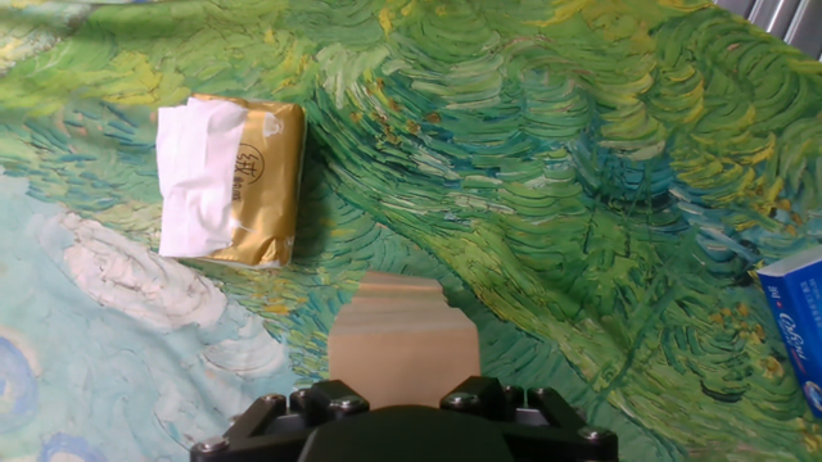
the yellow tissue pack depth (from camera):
0.46 meters
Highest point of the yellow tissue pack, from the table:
0.06 meters
